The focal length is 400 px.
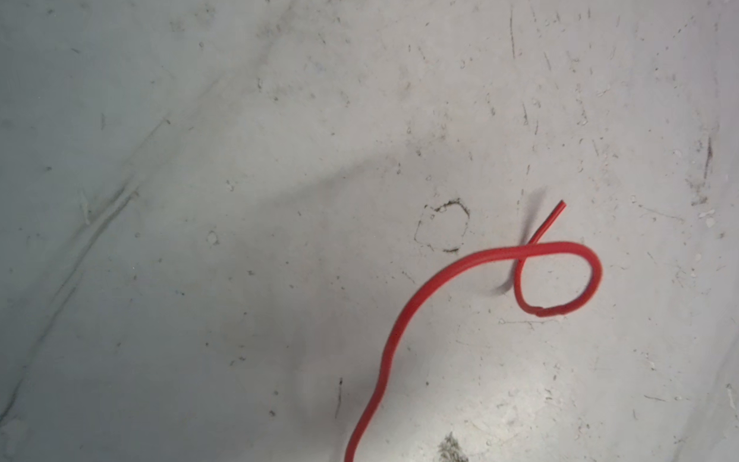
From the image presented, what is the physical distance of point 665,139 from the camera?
18.2cm

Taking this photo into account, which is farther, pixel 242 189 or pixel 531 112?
pixel 531 112

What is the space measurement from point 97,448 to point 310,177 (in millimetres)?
104

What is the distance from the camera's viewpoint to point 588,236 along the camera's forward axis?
168mm

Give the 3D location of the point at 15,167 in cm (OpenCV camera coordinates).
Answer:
(-10.5, -1.7, 13.6)

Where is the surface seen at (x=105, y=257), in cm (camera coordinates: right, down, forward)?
(-8.1, 0.9, 13.6)

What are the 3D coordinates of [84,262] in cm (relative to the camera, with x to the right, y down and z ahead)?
(-8.7, 1.0, 13.5)

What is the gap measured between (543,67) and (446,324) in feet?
0.371

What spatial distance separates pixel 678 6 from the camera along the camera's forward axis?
7.63 inches

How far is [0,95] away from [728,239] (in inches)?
11.65

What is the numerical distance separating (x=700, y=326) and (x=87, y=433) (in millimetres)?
249

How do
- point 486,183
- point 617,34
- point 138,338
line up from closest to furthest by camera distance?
point 138,338, point 486,183, point 617,34

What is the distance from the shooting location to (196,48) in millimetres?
150

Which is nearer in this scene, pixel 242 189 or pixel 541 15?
pixel 242 189

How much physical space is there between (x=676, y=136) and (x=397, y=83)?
141mm

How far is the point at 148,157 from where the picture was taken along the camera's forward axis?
0.468 feet

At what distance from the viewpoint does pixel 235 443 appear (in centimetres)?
13.4

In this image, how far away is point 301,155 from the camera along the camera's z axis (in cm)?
15.1

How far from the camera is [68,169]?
0.453ft

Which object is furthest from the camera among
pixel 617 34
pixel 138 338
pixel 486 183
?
pixel 617 34

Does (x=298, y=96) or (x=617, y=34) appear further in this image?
(x=617, y=34)

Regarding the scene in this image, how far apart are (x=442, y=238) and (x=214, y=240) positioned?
0.081 m

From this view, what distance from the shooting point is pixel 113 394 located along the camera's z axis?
0.131m
